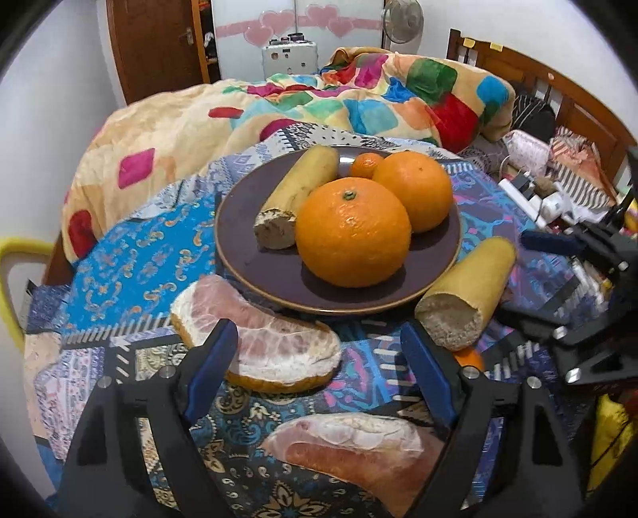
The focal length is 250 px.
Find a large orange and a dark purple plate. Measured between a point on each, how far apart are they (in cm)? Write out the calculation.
Large orange: at (353, 231), depth: about 11.7 cm
Dark purple plate: at (275, 274), depth: about 15.7 cm
Gap in the image plane: about 5.1 cm
Depth gap = 15.7 - 11.7 = 4.0 cm
Straight-line distance = sqrt(gap in the image plane^2 + depth gap^2) = sqrt(5.1^2 + 4.0^2) = 6.5 cm
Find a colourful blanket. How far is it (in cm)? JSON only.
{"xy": [162, 139], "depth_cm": 38.9}
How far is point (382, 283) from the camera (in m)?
0.145
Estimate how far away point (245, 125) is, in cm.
36.3
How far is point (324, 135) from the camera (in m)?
0.368
